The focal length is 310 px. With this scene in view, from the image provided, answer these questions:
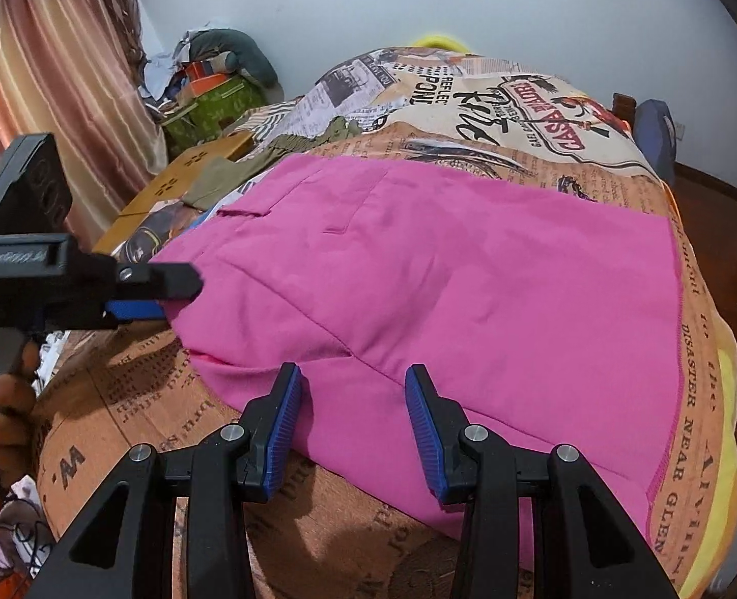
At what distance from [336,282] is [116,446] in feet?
0.454

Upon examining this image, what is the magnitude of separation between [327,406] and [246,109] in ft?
5.921

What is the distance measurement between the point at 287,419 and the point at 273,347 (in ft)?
0.150

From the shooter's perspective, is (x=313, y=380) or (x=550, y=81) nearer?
(x=313, y=380)

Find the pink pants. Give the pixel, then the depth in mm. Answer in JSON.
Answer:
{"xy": [437, 286], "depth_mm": 150}

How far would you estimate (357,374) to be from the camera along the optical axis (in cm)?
12.3

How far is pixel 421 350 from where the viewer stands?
5.13 inches

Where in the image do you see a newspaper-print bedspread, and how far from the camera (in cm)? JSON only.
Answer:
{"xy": [513, 128], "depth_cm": 33.4}

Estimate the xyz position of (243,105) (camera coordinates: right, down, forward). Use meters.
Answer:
(-0.667, -1.059, 1.372)

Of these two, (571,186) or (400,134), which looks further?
(400,134)

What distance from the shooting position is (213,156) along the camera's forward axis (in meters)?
0.727

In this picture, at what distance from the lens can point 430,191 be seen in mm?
194

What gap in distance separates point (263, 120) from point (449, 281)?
1.064m

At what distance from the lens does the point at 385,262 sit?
15.0cm

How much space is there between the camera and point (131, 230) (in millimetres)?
597

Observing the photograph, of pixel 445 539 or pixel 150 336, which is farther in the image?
pixel 150 336

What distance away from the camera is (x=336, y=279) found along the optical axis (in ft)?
0.472

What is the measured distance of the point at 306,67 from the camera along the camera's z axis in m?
1.317

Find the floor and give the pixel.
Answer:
[717, 205]

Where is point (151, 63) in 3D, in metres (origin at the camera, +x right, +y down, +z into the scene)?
(-1.368, -1.534, 1.216)
